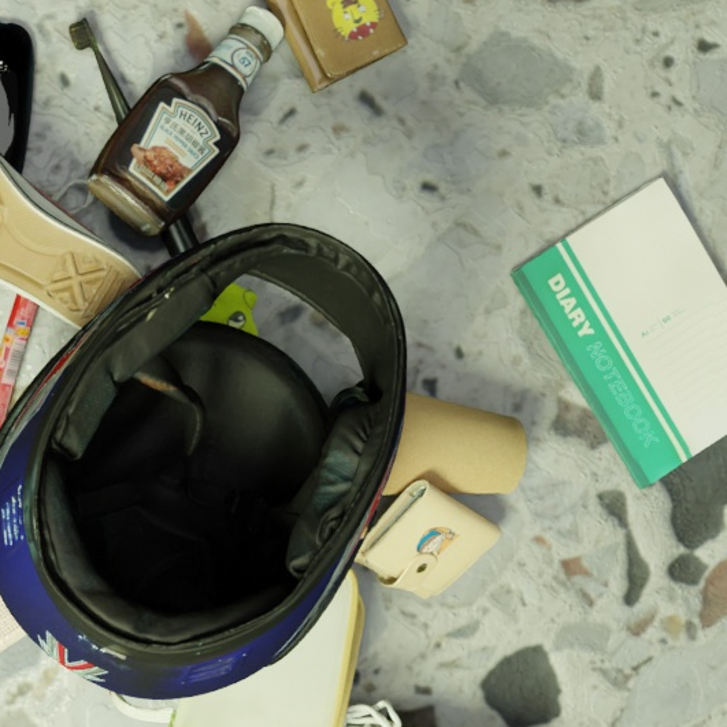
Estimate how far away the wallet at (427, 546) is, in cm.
95.5
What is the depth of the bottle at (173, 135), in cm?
94.6
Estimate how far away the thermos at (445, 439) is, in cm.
96.1
